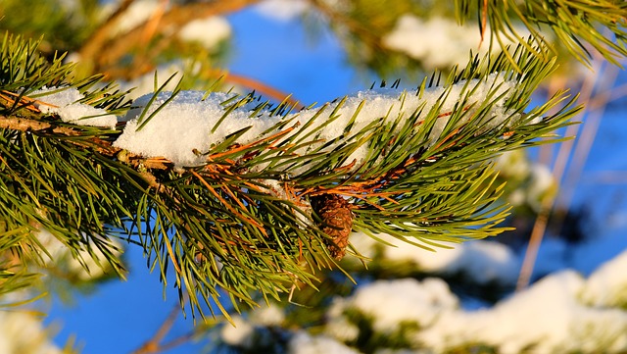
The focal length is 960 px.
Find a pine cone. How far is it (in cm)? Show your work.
Position in the image: (334, 222)
Endpoints: (327, 194), (343, 257)
Apparent size = sqrt((343 - 327)^2 + (257 - 194)^2) = 65 px
True size: about 4.0 cm
Distance from the camera = focal length * true size / apparent size = 960 * 4.0 / 65 = 59.1 cm
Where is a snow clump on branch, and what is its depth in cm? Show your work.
Position in the image: (331, 118)
Endpoints: (122, 132), (507, 97)
Apparent size = sqrt((507 - 122)^2 + (132 - 97)^2) = 387 px
True size: about 24.1 cm
Distance from the camera = focal length * true size / apparent size = 960 * 24.1 / 387 = 59.8 cm
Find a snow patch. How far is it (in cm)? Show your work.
Position in the image: (72, 107)
Endpoints: (31, 92), (116, 123)
Apparent size = sqrt((116 - 31)^2 + (123 - 92)^2) = 90 px
True size: about 5.6 cm
Distance from the camera = focal length * true size / apparent size = 960 * 5.6 / 90 = 59.7 cm
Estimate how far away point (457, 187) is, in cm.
62.5
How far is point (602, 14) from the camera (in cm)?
59.4
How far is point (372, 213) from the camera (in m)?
0.618
